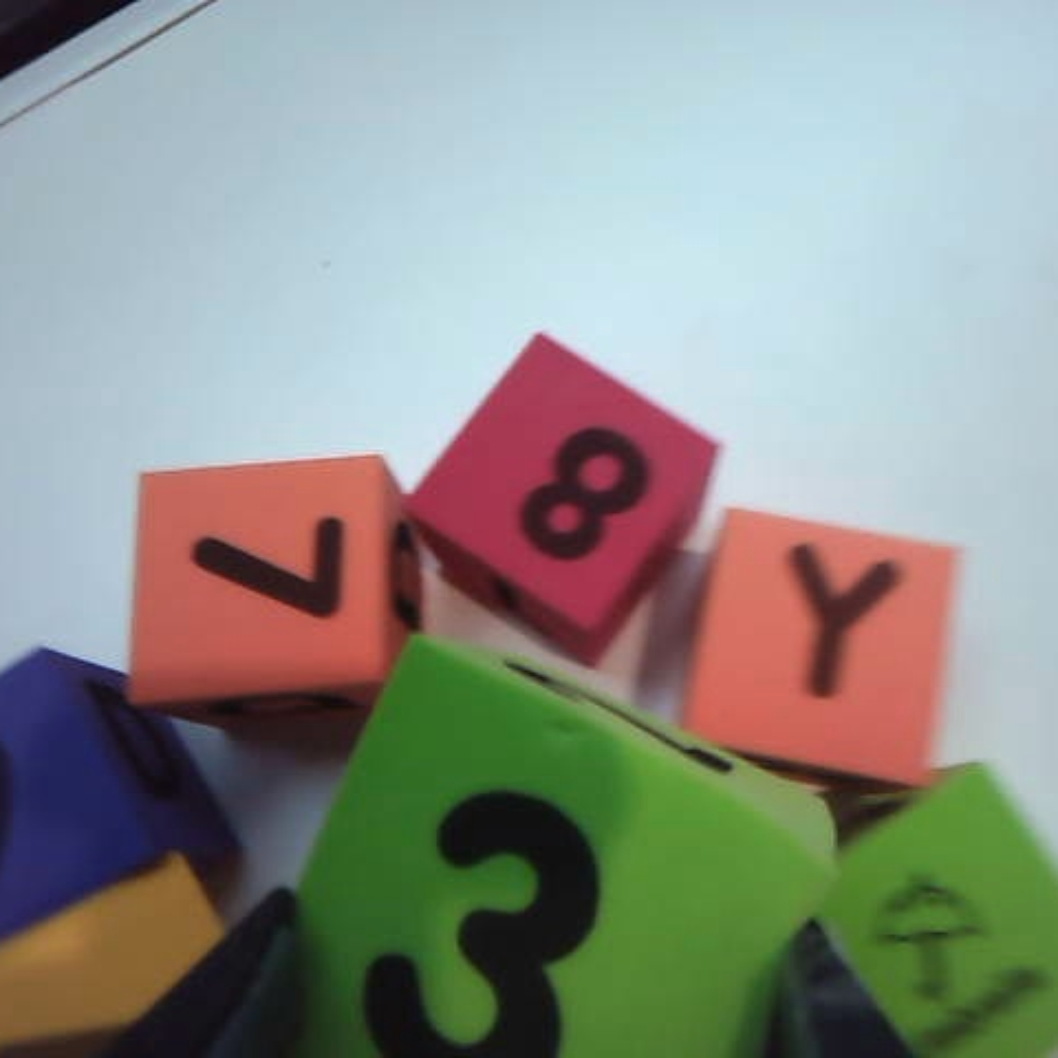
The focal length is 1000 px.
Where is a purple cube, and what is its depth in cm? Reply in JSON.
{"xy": [47, 787], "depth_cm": 19.5}
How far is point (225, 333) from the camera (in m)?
0.277
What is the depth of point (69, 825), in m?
0.193
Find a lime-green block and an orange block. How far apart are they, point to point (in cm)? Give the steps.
Lime-green block: pixel (547, 876), depth ≈ 9.6 cm
Orange block: pixel (821, 640), depth ≈ 20.4 cm
Offset across the image ≈ 4.8 cm
Depth offset = 20.4 - 9.6 = 10.8 cm
Distance = sqrt(offset across the image^2 + depth offset^2) = sqrt(4.8^2 + 10.8^2) = 11.8 cm
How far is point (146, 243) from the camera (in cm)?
28.5
